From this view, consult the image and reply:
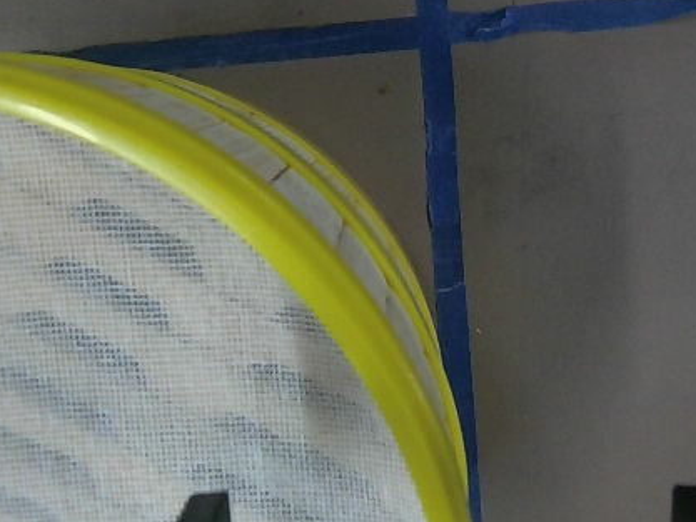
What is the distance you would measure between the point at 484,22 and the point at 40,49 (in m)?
0.141

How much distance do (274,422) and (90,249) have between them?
5.7cm

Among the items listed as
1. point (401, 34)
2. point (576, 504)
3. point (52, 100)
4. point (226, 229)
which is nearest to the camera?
point (52, 100)

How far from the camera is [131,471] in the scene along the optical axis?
188mm

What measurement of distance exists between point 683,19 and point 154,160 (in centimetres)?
18.0

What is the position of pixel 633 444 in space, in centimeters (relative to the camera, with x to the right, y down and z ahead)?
(9.9, 6.3, 26.6)

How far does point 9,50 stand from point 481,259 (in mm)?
166

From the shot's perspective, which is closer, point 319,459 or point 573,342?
point 319,459

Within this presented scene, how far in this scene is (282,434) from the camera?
0.181m

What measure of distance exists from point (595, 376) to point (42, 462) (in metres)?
0.172

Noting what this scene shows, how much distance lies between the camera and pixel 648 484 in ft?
0.882

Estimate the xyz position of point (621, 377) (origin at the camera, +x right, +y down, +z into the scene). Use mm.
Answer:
(93, 40, 261)

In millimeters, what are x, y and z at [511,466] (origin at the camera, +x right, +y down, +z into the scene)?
(57, 71, 270)

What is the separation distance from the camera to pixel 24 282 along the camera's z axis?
0.591 feet

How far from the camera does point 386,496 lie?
176 mm

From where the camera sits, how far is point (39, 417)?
18.7 cm

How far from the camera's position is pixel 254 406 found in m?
0.180

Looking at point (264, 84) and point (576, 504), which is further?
point (576, 504)

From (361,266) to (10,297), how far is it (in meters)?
0.086

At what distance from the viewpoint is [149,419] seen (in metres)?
0.185

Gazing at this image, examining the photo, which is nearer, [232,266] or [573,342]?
[232,266]

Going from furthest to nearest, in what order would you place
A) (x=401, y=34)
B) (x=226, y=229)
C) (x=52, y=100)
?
(x=401, y=34) → (x=226, y=229) → (x=52, y=100)

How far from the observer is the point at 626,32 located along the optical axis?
0.779 feet
